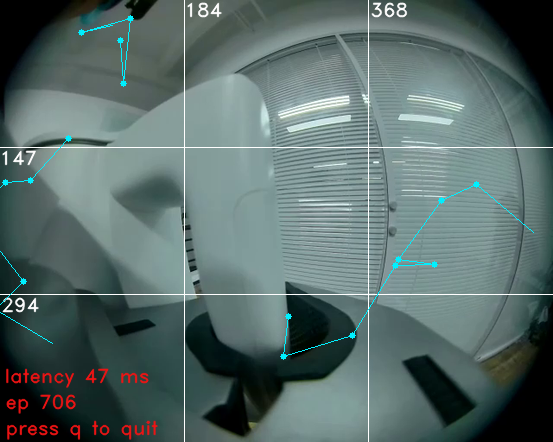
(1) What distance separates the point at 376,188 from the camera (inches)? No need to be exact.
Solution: 19
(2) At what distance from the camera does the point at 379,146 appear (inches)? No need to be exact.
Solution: 17
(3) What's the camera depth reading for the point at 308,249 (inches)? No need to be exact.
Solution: 25
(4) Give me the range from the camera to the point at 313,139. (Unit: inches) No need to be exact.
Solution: 23
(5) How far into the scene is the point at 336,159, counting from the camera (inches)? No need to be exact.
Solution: 21
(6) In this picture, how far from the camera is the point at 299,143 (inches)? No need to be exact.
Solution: 24
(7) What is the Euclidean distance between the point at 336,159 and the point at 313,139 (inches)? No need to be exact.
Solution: 6
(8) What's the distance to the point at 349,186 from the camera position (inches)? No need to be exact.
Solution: 21
